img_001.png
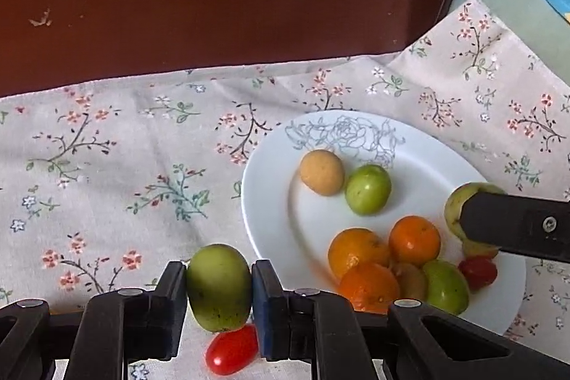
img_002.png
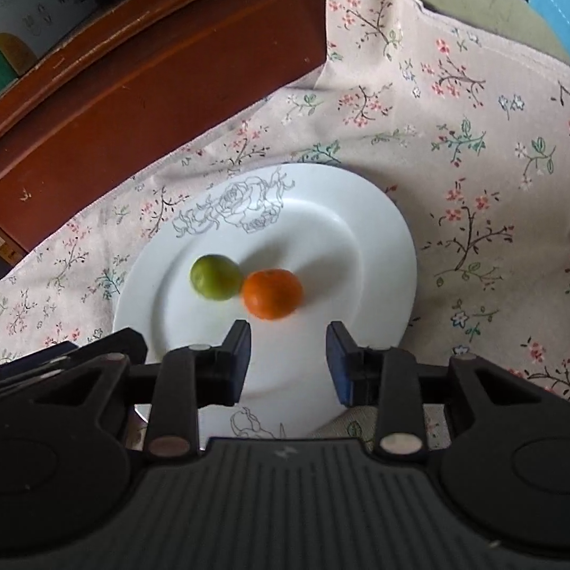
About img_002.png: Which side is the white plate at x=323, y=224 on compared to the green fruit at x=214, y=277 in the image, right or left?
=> Right
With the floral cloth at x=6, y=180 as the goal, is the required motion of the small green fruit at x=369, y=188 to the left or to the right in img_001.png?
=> Left
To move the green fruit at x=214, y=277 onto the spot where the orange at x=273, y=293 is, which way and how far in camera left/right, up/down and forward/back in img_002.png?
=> Right 3.7 centimeters, down 0.7 centimeters, back 2.3 centimeters
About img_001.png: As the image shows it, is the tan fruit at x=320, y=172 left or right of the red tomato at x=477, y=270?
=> Left
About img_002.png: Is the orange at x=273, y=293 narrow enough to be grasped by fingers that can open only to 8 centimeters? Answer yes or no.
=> Yes
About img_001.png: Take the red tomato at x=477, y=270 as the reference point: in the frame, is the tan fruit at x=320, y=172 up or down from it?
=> Up
